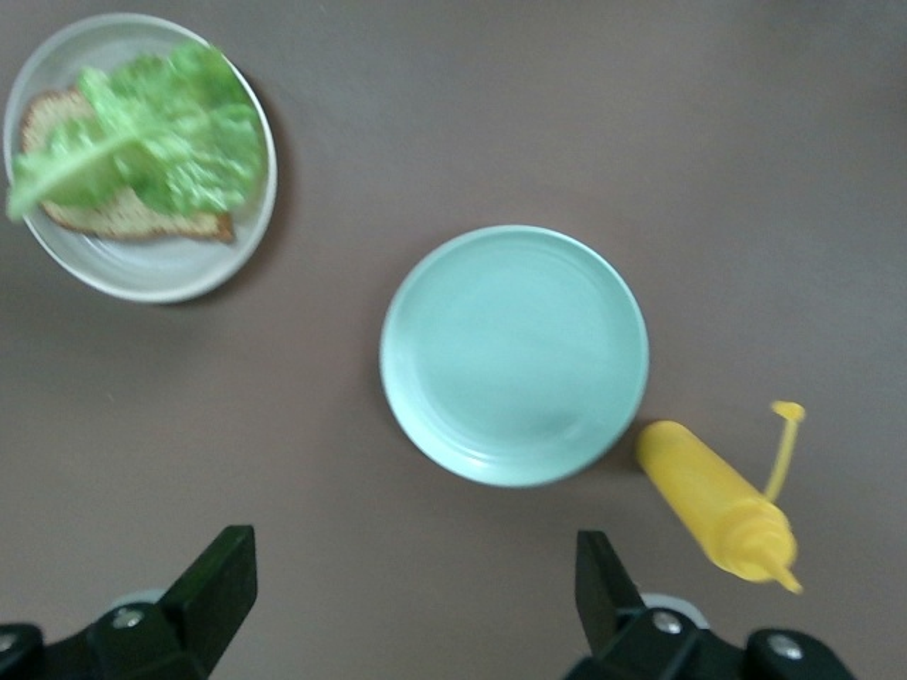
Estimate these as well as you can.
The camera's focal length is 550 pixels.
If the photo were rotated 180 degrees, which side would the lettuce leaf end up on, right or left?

Right

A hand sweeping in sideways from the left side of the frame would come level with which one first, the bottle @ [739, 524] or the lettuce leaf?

The lettuce leaf

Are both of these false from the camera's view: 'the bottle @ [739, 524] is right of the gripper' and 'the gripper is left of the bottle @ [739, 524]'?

No

